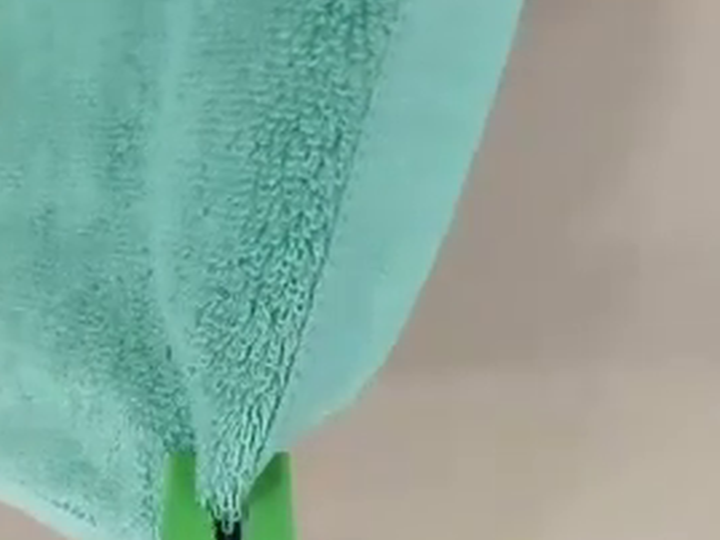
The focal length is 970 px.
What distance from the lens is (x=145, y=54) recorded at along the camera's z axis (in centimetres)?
21.4

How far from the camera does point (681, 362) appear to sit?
0.890ft

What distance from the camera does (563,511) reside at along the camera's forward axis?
281mm

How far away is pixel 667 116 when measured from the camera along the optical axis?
0.25m

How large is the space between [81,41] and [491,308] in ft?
0.41

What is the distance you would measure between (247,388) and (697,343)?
0.17 meters

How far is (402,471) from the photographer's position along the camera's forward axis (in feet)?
0.88

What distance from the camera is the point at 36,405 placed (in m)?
0.23

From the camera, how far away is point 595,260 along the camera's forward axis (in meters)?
0.26

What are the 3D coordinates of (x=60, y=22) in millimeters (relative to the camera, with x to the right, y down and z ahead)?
(-67, -57, 208)

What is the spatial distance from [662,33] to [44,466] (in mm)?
198

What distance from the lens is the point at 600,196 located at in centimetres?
25.1

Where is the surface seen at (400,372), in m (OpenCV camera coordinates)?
(0.011, 0.027, 0.257)

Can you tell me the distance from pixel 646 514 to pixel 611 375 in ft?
0.17

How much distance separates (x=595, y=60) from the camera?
0.24m

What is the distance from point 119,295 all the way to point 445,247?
0.08m

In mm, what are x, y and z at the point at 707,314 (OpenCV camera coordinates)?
(100, 13, 268)
